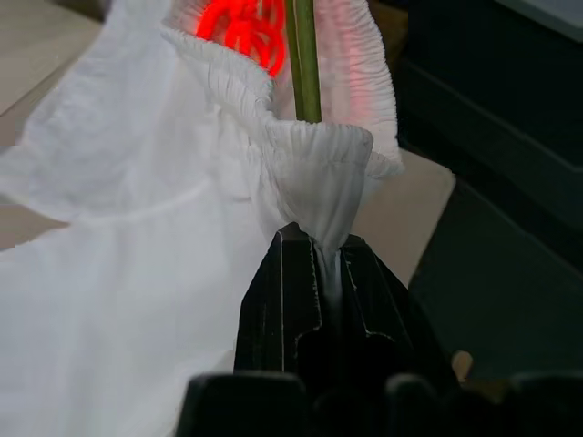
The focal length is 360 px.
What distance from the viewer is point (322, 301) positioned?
0.066 meters

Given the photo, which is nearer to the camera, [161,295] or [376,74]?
[376,74]

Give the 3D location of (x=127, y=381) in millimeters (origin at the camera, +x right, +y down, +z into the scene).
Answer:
(-113, 116, 253)

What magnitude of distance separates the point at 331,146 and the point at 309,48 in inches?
1.03

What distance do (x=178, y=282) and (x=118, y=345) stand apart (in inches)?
2.41

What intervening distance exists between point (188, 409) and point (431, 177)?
1.084 ft

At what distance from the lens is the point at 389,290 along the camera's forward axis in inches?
2.61

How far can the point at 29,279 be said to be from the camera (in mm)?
291

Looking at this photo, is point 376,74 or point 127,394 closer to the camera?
point 376,74

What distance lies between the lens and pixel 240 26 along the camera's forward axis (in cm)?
13.3

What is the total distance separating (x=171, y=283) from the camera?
279 mm

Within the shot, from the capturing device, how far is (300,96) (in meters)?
0.089

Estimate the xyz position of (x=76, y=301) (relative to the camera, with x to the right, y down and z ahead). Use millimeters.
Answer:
(-165, 66, 280)

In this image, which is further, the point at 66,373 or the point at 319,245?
the point at 66,373

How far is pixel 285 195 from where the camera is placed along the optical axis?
77mm

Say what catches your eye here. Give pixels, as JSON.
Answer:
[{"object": "wire hanger", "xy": [302, 55]}]

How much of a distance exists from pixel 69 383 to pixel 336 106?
264 mm

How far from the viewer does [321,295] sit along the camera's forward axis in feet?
0.217
